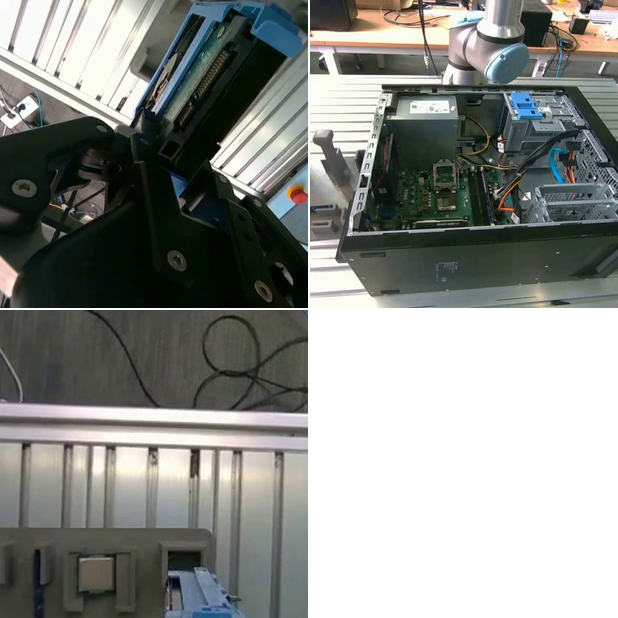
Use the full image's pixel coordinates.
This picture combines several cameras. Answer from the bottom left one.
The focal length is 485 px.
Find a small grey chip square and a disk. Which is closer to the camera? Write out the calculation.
Small grey chip square: at (94, 573), depth ~ 43.7 cm
Disk: at (202, 612), depth ~ 13.3 cm
Depths: 13.3 < 43.7
Answer: disk
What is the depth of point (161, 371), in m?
1.316
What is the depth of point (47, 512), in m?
0.457
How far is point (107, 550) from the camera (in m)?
0.446
